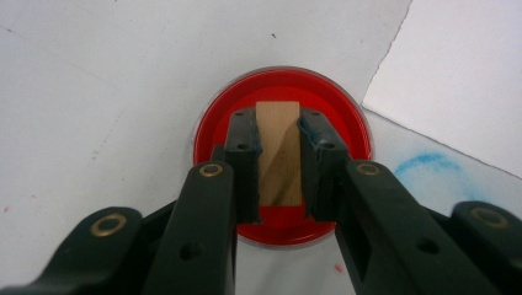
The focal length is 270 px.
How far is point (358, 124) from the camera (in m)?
0.111
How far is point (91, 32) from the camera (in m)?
0.142
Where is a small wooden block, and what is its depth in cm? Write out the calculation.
Position in the image: (276, 113)
Endpoints: (277, 103), (280, 206)
Apparent span = sqrt((280 - 277)**2 + (206 - 103)**2) = 103 px
Real span ~ 3.8 cm
Distance = focal length * real span / apparent span = 270 * 3.8 / 103 = 10.0 cm
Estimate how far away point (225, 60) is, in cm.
13.4
